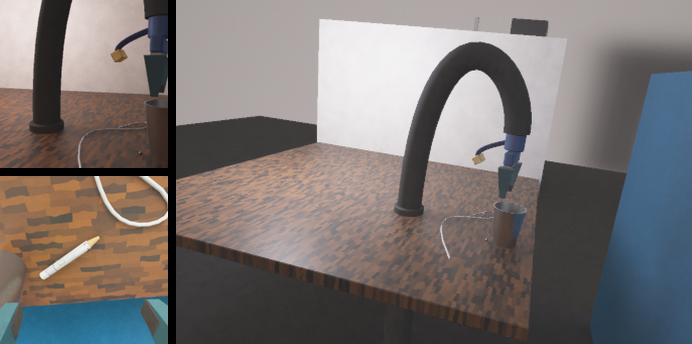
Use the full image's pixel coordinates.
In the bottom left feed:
How much depth separates the surface at (10, 275) from the surface at (157, 276)? No need to be exact.
Answer:
69 mm
farther from camera: the pen seen at (69, 257) or the surface at (62, 298)?
Answer:
The surface at (62, 298)
nearer the camera? the surface at (39, 192) or the surface at (11, 248)
Answer:
The surface at (39, 192)
